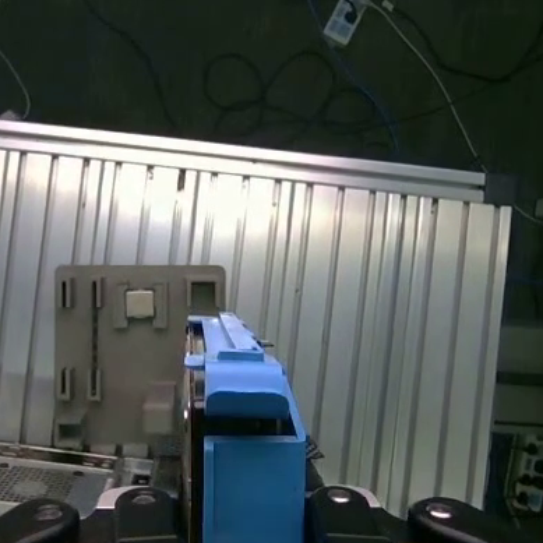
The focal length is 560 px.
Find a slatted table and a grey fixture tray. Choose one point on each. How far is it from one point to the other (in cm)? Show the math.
Slatted table: pixel (380, 324), depth ≈ 68.8 cm
Grey fixture tray: pixel (87, 367), depth ≈ 66.9 cm
Difference in the image plane ≈ 36.4 cm
Depth difference = 68.8 − 66.9 = 1.9 cm
Total distance = √(difference in the image plane² + depth difference²) = √(36.4² + 1.9²) = 36.4 cm
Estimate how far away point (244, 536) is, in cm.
11.4
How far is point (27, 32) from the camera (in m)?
1.54
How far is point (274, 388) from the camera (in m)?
0.12
